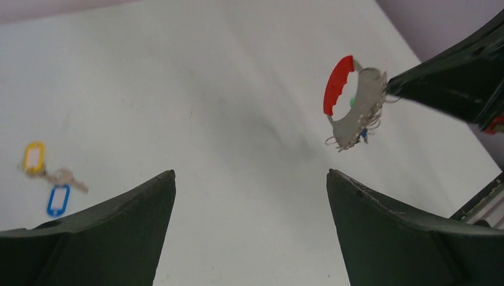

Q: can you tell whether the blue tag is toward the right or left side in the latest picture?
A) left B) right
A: A
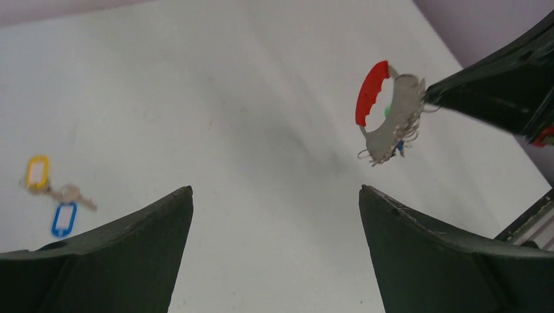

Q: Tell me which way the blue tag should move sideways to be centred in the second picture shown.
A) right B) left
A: A
